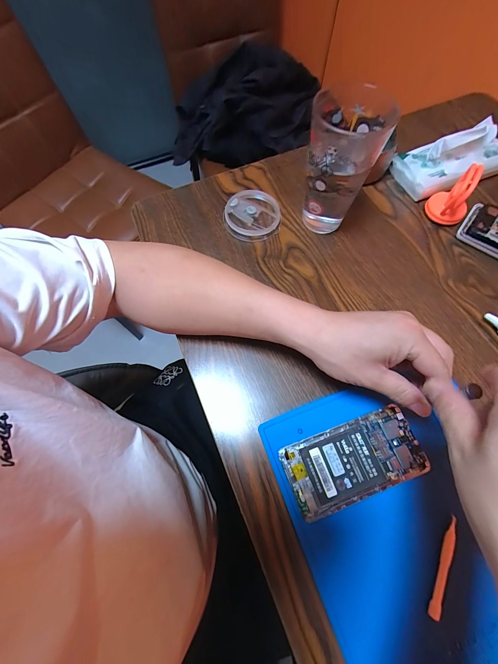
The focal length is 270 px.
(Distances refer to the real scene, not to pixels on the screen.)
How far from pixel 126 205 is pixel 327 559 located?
1.009m

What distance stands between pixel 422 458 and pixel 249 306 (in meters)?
0.236

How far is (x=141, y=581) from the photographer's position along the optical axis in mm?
258

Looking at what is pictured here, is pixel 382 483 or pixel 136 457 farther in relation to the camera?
pixel 136 457

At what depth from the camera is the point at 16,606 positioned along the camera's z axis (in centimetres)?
18.1

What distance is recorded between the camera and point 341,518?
0.856 feet

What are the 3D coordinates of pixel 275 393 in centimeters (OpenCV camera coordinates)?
(3.0, 7.1, 30.6)

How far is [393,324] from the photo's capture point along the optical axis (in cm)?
22.6

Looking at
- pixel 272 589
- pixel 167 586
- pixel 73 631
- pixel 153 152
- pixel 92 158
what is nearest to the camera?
pixel 73 631

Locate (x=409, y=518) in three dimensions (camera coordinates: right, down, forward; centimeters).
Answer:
(15.7, 18.4, 26.0)

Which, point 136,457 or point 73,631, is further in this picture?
point 136,457

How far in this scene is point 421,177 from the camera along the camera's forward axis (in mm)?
401

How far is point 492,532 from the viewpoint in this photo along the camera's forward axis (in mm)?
126

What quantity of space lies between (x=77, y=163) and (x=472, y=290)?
3.638ft

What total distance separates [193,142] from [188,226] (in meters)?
0.669

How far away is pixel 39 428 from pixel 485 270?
0.554 metres

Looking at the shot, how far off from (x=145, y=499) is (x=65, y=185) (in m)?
1.016

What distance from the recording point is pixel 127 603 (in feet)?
0.787

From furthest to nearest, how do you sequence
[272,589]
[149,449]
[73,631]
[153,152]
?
[153,152], [149,449], [272,589], [73,631]

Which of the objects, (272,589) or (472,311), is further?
(472,311)

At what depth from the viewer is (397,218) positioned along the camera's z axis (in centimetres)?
40.3

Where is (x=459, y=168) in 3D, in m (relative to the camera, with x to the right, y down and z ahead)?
(0.308, -0.239, 0.397)

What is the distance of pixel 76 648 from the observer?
0.195m
